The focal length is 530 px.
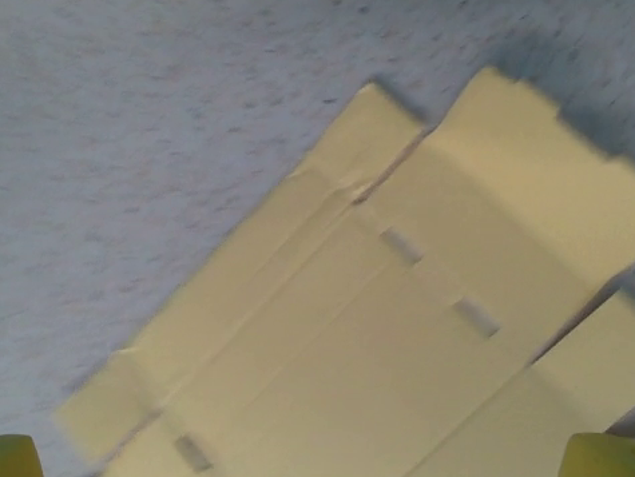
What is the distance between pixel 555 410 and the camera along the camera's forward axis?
0.723ft

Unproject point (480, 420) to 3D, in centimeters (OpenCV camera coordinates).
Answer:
(7.1, 7.9, 22.6)

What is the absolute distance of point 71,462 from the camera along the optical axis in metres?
0.267

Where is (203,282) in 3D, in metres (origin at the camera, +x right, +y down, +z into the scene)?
(-0.057, 0.022, 0.261)

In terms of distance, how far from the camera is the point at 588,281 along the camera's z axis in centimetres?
22.3

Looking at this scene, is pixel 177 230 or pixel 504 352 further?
pixel 177 230

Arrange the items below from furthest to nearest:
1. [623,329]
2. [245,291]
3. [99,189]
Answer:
[99,189], [245,291], [623,329]

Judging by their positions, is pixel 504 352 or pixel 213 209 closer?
pixel 504 352

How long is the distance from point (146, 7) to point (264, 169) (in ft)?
0.382

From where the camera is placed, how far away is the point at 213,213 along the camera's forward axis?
0.868ft

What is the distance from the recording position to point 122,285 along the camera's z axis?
27.2 centimetres

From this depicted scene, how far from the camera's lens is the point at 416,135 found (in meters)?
0.246

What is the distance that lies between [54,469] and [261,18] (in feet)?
0.865

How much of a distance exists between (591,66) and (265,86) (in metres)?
0.147

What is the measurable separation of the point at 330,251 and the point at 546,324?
0.099m

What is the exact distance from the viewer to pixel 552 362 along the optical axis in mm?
223

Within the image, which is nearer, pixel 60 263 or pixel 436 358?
pixel 436 358

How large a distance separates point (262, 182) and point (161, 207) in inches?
2.24

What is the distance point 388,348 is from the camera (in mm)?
238

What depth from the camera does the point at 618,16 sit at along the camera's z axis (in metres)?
0.233

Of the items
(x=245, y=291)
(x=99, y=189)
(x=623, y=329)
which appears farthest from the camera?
(x=99, y=189)

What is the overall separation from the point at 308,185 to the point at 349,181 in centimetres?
2.0

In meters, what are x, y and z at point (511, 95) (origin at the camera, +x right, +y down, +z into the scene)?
(0.085, -0.063, 0.238)
